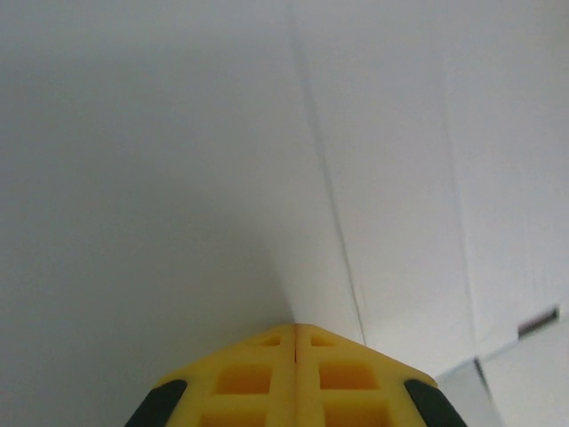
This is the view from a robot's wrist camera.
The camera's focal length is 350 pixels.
For my depth test, please say which of pixel (284,205) and pixel (508,290) is the farther object.
Pixel (508,290).
Please report the distance between the lens and pixel (12,277). I need it in m.
0.073 meters.
Tell me how far into the scene pixel (487,228) sits, measured from the camera. I need it in m.
0.111 meters.
Would pixel (483,228) be more than 0.14 meters from the camera in this shot? Write 1 for yes and 0 for no.
0
How far back from the lens is pixel (316,383) (m)?
0.063 meters.
Range to pixel (355,154) (m)?
0.092 meters.
